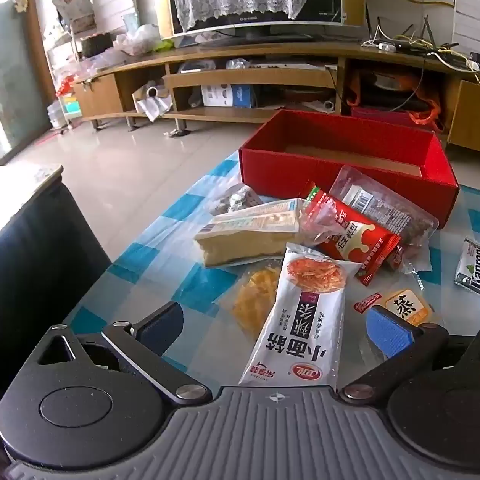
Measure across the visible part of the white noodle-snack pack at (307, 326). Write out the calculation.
Physical size ≈ 5.9 cm
Opposite edges: (269, 314), (341, 337)
Size in the image = √((341 − 269)² + (337 − 314)²) = 76 px
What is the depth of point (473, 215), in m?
0.358
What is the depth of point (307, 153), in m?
0.492
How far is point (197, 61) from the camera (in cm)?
94.1
